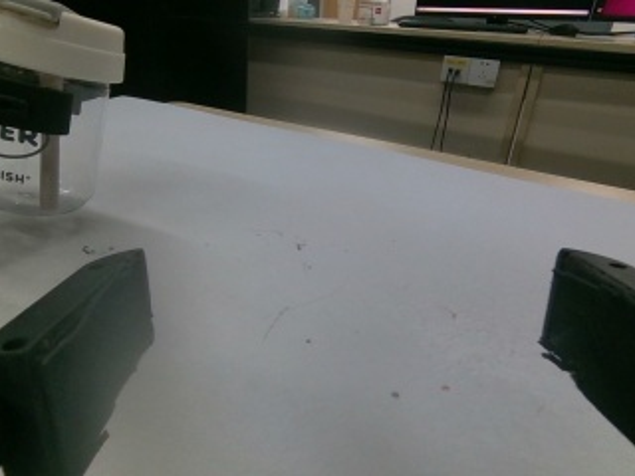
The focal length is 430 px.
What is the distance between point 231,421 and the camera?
16.1 cm

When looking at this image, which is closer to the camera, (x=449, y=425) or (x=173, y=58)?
(x=449, y=425)

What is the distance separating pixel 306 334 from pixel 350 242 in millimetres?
94

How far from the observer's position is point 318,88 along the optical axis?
1.61m

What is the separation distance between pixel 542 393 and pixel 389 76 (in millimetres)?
1456

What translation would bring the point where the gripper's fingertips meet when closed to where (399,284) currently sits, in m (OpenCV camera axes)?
(0.040, 0.020, 0.132)

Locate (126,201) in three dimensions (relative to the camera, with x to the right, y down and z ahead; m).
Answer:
(-0.147, -0.028, 0.327)

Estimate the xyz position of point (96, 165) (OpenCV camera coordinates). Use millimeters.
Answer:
(-140, -46, 269)

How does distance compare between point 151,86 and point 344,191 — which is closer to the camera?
point 344,191

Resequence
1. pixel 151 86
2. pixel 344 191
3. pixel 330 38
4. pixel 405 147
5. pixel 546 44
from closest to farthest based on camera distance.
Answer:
pixel 344 191 → pixel 405 147 → pixel 151 86 → pixel 546 44 → pixel 330 38

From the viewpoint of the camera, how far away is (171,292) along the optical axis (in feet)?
0.75

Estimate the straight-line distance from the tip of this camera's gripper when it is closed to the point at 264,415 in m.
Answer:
0.09

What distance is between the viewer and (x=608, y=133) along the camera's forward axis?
1291mm

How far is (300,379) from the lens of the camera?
181 mm

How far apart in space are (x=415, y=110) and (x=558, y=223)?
1.26 m

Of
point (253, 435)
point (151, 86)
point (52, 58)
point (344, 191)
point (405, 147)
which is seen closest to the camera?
point (253, 435)

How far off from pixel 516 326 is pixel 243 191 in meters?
0.23

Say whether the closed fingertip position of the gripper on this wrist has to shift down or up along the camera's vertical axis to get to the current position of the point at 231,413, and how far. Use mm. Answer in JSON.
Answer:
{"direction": "down", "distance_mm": 61}

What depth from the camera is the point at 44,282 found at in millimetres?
231

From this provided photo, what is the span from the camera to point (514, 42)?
127.0 centimetres

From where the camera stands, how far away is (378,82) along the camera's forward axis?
1.51m

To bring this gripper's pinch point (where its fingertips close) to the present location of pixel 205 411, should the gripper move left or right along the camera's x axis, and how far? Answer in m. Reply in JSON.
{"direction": "left", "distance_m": 0.050}

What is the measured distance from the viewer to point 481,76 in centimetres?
136.8

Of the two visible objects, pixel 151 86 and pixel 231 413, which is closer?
pixel 231 413

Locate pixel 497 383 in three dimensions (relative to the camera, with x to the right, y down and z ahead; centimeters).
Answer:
(7.6, 6.2, 18.4)

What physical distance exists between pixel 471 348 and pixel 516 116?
4.537 ft

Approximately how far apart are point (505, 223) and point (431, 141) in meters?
1.27
